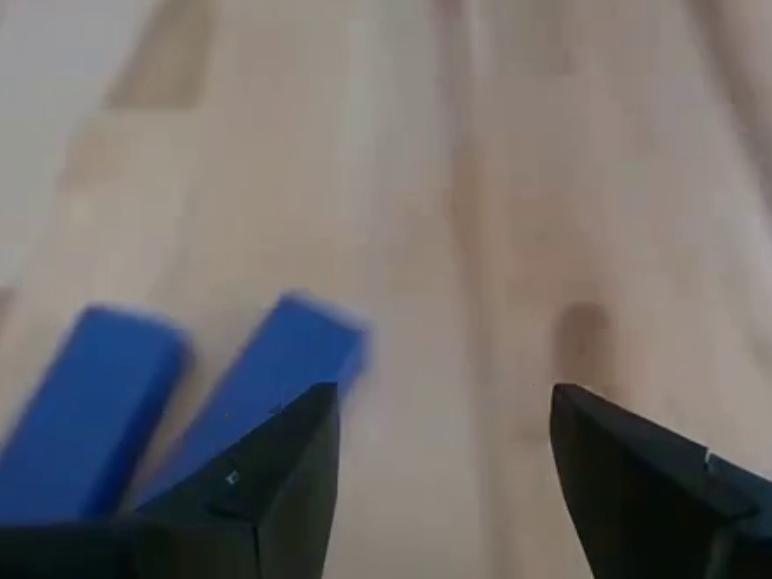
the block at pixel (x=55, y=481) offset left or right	8.3 cm to the left
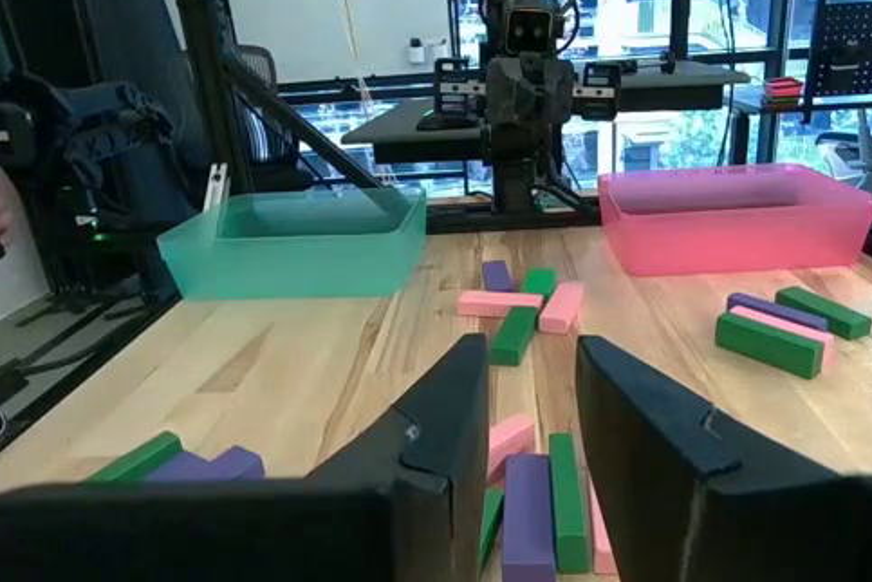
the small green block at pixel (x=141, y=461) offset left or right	21.2 cm to the left
